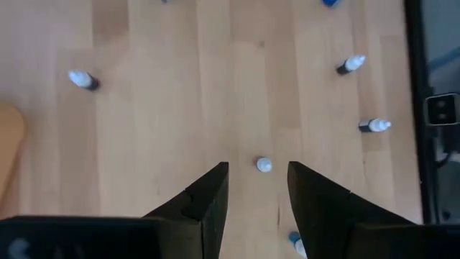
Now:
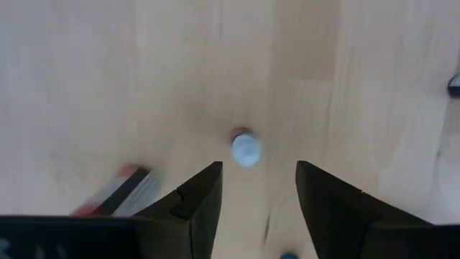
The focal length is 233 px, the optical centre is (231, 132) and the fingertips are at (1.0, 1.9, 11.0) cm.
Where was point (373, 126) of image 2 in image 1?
[326, 149]
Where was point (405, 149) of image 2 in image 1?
[345, 161]
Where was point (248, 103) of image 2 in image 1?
[260, 142]
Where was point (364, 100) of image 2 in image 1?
[318, 136]
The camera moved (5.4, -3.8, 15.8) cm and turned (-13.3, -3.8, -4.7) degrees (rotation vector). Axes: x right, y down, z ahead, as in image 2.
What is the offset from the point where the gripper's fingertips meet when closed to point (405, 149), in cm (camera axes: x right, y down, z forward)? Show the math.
Same point in image 1: (345, 161)
Lens distortion: small
Without the rotation = (345, 161) rotated by (13.3, 3.8, 4.7) degrees = (363, 117)
Parallax in x = 363 - 405 = -42 px
Pixels from centre = 363 - 231 = 132 px
Depth = (focal length * move right - pixels from centre * move ahead) / parallax = (233 * 5.4 - 132 * 15.8) / (-42) = (1258.2 - 2085.6) / (-42) = -827.4 / (-42) = 19.7 cm
Right of the camera = (x - centre x) * depth / focal length = (405 - 231) * 19.7 / 233 = 14.7 cm
Down from the camera = (y - centre y) * depth / focal length = (149 - 132) * 19.7 / 233 = 1.4 cm
From the fingertips = (right, down, depth) - fingertips = (14.7, 1.4, 19.7) - (1.0, 1.9, 11.0) = (13.7, -0.5, 8.7) cm
Would the fingertips close on that exact spot? no
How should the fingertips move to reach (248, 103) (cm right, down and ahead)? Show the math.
Same point in image 1: (260, 142)
Lens distortion: small
Without the rotation = (260, 142) rotated by (13.3, 3.8, 4.7) degrees = (278, 90)
Parallax in x = 278 - 248 = 30 px
Pixels from centre = 278 - 231 = 47 px
Depth = (focal length * move right - pixels from centre * move ahead) / parallax = (233 * 5.4 - 47 * 15.8) / 30 = (1258.2 - 742.6) / 30 = 515.6 / 30 = 17.2 cm
Right of the camera = (x - centre x) * depth / focal length = (248 - 231) * 17.2 / 233 = 1.3 cm
Down from the camera = (y - centre y) * depth / focal length = (103 - 132) * 17.2 / 233 = -2.1 cm
From the fingertips = (right, down, depth) - fingertips = (1.3, -2.1, 17.2) - (1.0, 1.9, 11.0) = (0.3, -4.0, 6.2) cm
Would the fingertips close on that exact spot? no
